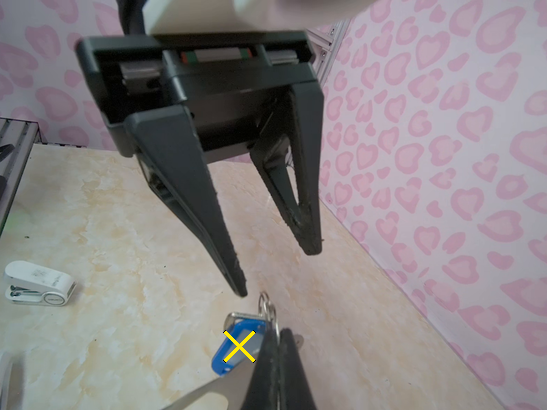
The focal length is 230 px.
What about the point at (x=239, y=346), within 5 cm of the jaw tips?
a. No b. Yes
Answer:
b. Yes
